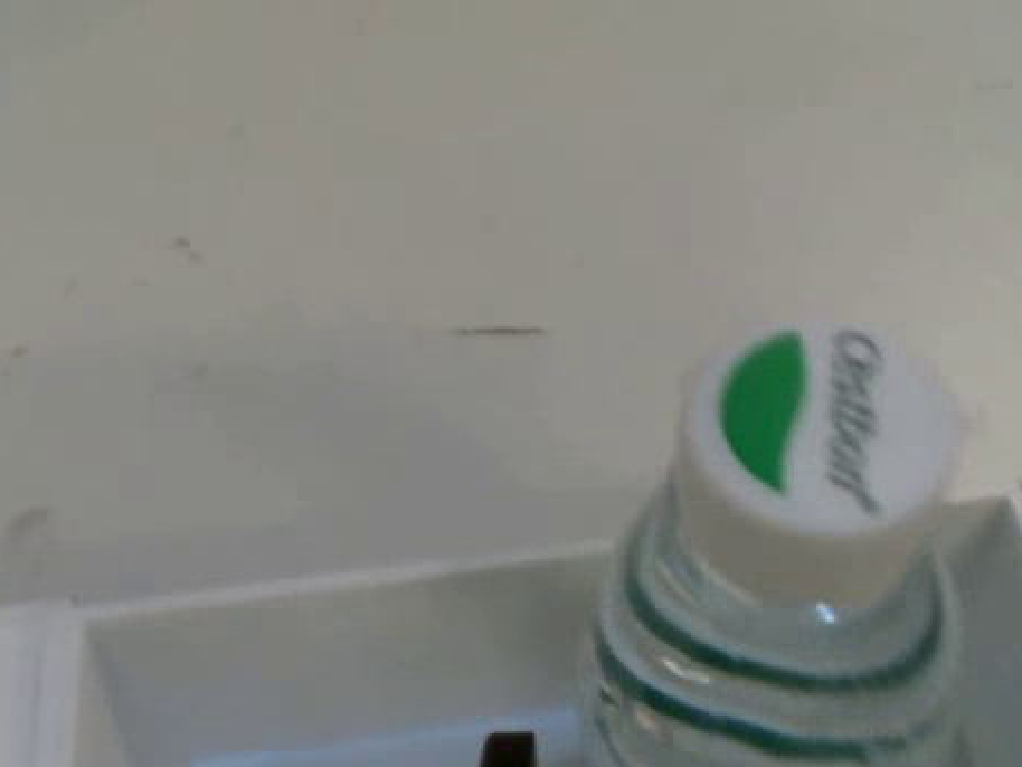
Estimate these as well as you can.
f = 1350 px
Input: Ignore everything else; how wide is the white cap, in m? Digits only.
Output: 0.030
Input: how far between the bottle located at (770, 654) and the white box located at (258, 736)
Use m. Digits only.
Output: 0.185
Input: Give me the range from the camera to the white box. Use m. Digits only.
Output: 0.325
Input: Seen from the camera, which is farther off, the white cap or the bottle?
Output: bottle
